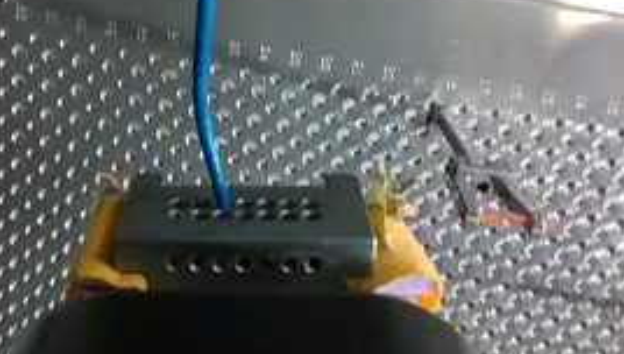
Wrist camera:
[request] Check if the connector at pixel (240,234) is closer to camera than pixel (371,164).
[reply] yes
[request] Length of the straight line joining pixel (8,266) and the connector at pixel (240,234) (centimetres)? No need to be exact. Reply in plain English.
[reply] Straight-line distance, pixel (8,266) to the connector at pixel (240,234): 45 cm.
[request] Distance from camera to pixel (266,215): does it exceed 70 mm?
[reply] yes
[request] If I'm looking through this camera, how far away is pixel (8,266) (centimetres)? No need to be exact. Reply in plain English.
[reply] In this image, the depth of pixel (8,266) is roughly 51 cm.
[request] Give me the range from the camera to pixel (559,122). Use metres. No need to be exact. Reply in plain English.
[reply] From the lens, pixel (559,122) is about 0.47 m away.
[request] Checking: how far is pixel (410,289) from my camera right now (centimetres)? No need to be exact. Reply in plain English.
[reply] The camera sees pixel (410,289) at a depth of 12 cm.
